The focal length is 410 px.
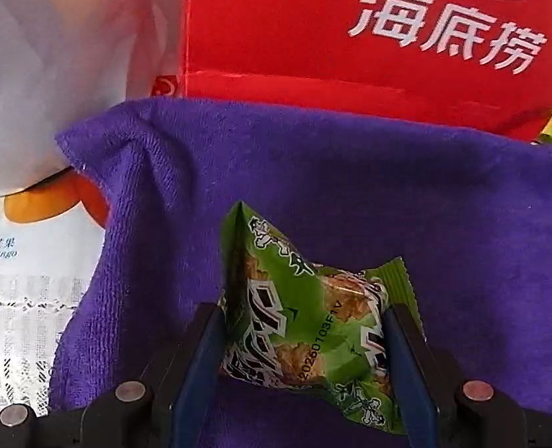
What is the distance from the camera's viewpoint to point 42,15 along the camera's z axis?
0.356 ft

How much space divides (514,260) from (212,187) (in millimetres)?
166

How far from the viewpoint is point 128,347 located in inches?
4.68

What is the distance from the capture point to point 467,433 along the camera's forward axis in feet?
0.21

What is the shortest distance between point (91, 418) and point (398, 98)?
17.8 centimetres

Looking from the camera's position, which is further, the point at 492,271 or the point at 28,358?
the point at 492,271

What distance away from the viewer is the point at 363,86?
0.17 metres

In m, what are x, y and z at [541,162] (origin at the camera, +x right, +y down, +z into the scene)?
(0.161, -0.037, 0.208)

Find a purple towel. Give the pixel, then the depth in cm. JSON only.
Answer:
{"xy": [476, 213], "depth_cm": 20.8}

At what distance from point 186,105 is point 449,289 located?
14.8cm

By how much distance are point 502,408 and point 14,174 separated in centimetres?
19.0

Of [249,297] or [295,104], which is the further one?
[295,104]

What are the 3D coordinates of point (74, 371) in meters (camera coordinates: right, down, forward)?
(-0.063, 0.046, 0.109)

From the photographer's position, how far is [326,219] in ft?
0.62

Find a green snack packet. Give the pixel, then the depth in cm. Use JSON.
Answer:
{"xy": [310, 333], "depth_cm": 10.4}

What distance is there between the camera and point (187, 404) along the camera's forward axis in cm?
7.6

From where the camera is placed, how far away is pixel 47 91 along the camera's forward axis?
13.1cm

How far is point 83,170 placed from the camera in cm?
15.0

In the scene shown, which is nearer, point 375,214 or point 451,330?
point 451,330
